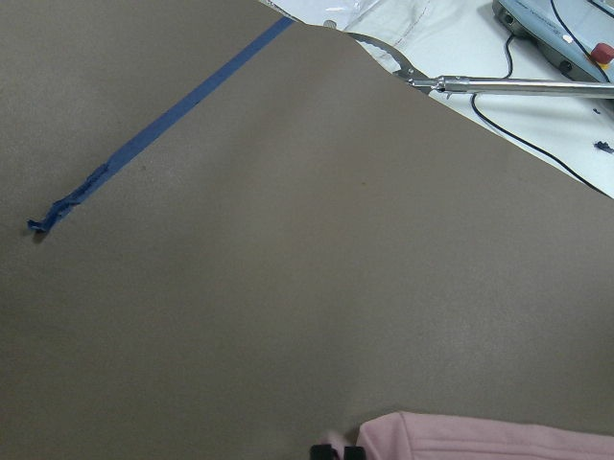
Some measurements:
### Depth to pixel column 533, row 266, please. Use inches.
Pixel column 533, row 266 sits about 11.1in away.

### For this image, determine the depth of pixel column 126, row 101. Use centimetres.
It's 27.0cm away.

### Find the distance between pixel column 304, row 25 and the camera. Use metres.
Depth: 0.357m.

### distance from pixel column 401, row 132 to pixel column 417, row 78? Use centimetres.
20.9cm or so.

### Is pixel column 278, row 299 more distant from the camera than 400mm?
No

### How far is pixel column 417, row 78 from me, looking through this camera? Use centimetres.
Estimated at 49.3cm.

